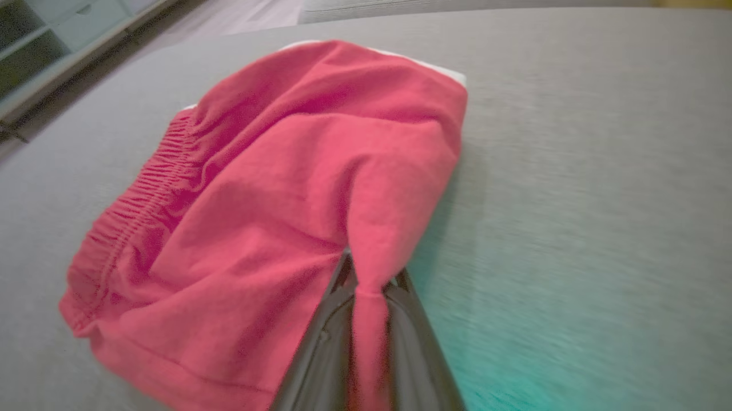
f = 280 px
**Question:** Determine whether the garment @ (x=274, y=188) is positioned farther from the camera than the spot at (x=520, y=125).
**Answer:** no

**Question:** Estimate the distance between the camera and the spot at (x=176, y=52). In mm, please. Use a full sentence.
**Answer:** From the lens, the spot at (x=176, y=52) is about 390mm away.

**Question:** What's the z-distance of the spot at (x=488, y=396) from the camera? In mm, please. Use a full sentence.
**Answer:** The distance between the lens and the spot at (x=488, y=396) is 96mm.

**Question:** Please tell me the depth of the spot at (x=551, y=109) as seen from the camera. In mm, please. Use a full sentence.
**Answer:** In camera coordinates, the spot at (x=551, y=109) has a depth of 155mm.

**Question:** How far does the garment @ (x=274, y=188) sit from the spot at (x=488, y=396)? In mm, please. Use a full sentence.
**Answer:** Measured point to point, the spot at (x=488, y=396) and the garment @ (x=274, y=188) are 107mm apart.

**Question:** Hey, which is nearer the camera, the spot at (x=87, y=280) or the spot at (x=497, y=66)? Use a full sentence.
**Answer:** In the comparison between the spot at (x=87, y=280) and the spot at (x=497, y=66), the closer to the camera is the spot at (x=87, y=280).

